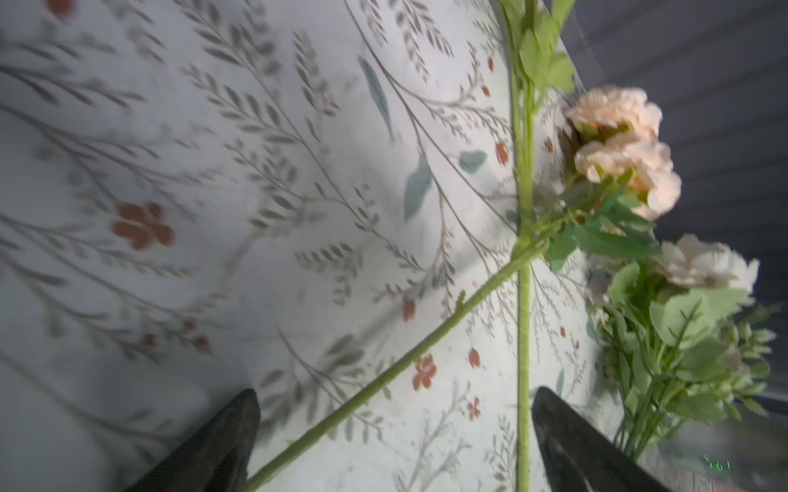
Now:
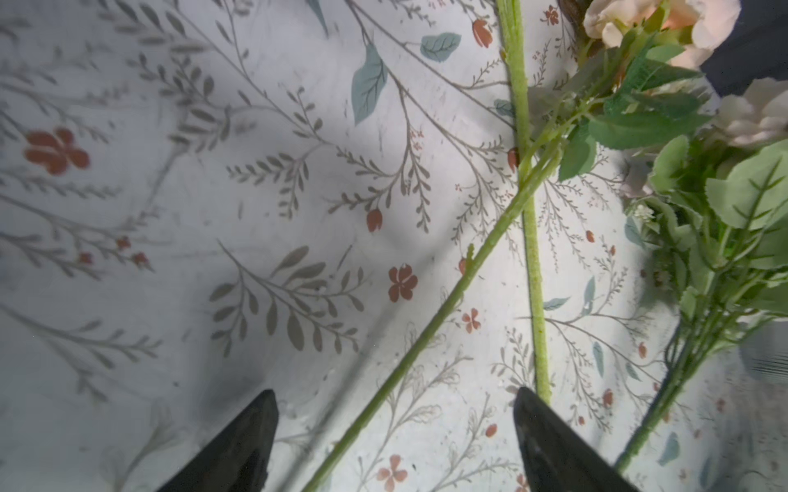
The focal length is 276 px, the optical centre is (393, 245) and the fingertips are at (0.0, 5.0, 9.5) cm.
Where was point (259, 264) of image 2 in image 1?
[309, 350]
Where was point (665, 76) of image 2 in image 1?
[628, 216]
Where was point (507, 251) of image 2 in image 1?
[504, 344]
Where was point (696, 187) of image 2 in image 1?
[640, 303]
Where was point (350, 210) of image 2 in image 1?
[391, 301]
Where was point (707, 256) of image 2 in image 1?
[647, 362]
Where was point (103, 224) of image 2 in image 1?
[173, 304]
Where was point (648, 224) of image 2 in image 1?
[604, 325]
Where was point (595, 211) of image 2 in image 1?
[567, 310]
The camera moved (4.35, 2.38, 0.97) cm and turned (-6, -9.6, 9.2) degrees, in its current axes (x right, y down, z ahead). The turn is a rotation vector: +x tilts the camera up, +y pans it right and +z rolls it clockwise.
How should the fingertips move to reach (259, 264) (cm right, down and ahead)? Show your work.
Match in image 1: (309, 350)
Lens distortion: small
With the camera's turn undone = (309, 350) rotated by (6, 9.6, -9.2) degrees = (374, 323)
Shift in x = 374 - 259 = 115 px
Pixels from centre = 374 - 393 = -19 px
Depth = (focal length · move right - pixels from centre · move ahead) / shift = (276 · 4.35 - (-19) · 0.97) / 115 = (1200.6 - (-18.43)) / 115 = 1219.03 / 115 = 10.6 cm
Right of the camera = (x - centre x) · depth / focal length = (259 - 393) · 10.6 / 276 = -5.1 cm
Down from the camera = (y - centre y) · depth / focal length = (264 - 245) · 10.6 / 276 = 0.7 cm
From the fingertips = (right, down, depth) - fingertips = (-5.1, 0.7, 10.6) - (0.0, 5.0, 9.5) = (-5.1, -4.3, 1.1) cm
Is that point where the fingertips would close? no
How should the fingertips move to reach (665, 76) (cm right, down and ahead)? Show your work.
Match in image 1: (628, 216)
Lens distortion: small, but non-square pixels can throw off triangulation
Depth by eye ≈ 14.8 cm
Right of the camera ≈ 14.6 cm
Down from the camera ≈ -8.6 cm
From the fingertips = (right, down, depth) - fingertips = (14.6, -8.6, 14.8) - (0.0, 5.0, 9.5) = (14.6, -13.6, 5.3) cm
Is that point where the fingertips would close? no
